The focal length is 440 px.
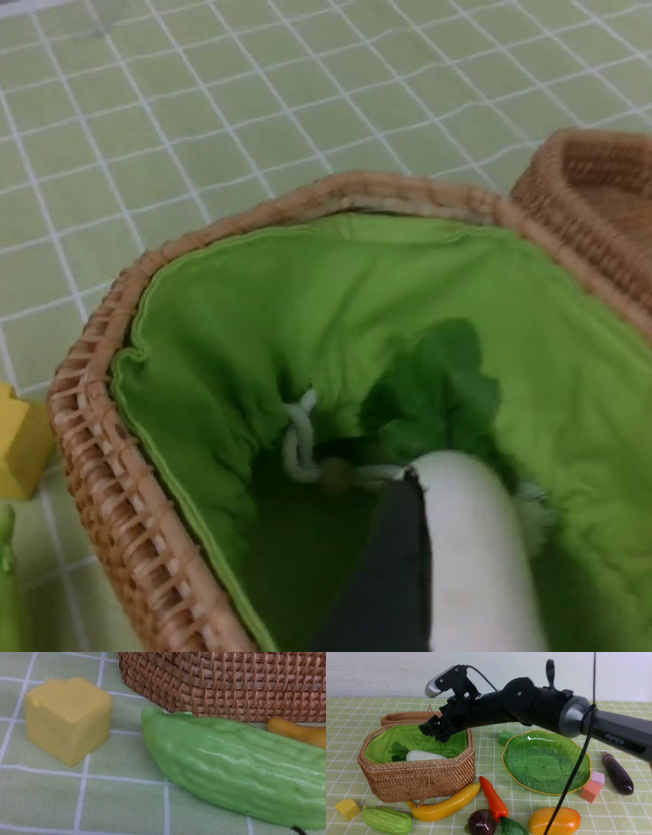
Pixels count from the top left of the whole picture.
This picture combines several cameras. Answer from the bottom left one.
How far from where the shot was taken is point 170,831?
9.41 inches

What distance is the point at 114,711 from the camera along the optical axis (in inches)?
11.78

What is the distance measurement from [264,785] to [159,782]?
2.50 inches

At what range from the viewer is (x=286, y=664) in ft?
0.920

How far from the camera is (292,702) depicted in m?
0.305

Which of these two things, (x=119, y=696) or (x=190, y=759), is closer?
(x=190, y=759)

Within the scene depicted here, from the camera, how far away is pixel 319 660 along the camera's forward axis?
0.282 meters

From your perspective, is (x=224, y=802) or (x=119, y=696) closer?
(x=224, y=802)

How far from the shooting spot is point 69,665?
0.325 meters

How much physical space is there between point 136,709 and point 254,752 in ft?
0.332

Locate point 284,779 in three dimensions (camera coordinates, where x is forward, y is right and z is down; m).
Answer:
(0.230, 0.063, 0.019)

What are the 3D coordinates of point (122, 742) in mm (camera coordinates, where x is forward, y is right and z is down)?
(280, -26, -1)

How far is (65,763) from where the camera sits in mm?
259

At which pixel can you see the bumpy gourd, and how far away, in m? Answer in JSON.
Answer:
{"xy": [245, 771], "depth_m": 0.230}

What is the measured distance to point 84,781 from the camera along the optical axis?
0.253 metres

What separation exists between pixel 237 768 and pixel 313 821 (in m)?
0.056

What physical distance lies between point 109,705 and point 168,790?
60 millimetres
